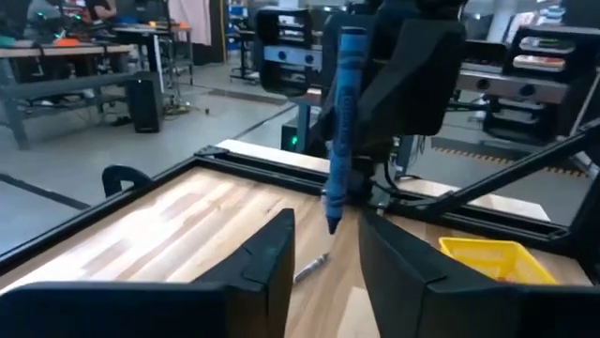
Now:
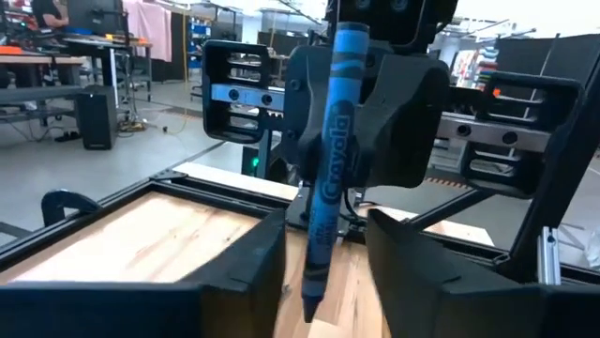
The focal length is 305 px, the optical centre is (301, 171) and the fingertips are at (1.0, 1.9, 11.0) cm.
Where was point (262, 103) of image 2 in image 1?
[305, 62]
